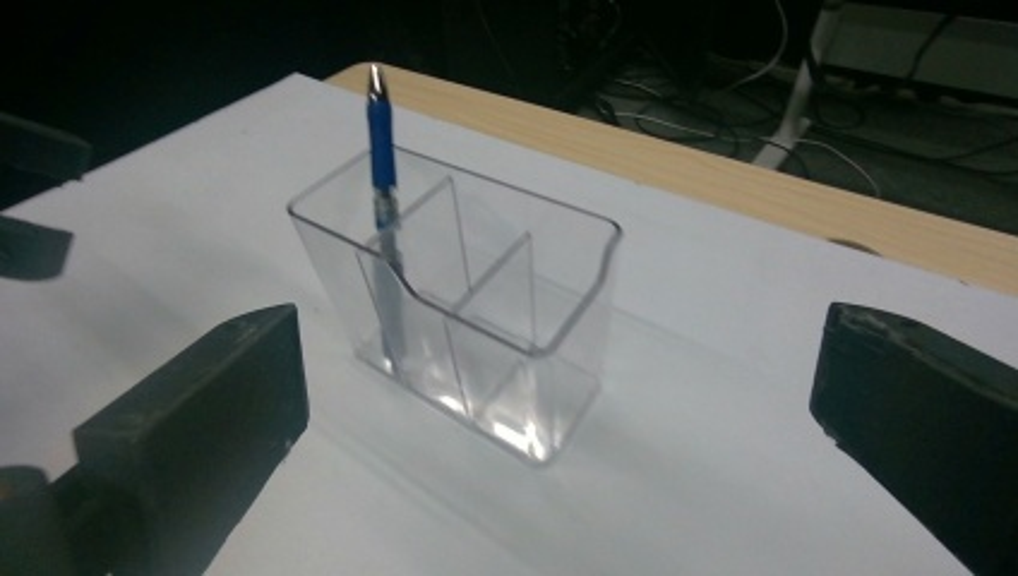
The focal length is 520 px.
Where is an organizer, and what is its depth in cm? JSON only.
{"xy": [462, 325], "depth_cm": 18.3}
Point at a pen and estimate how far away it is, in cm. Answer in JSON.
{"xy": [380, 109], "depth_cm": 23.0}
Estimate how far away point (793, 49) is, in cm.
166.2
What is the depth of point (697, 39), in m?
1.512
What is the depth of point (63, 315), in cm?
31.9
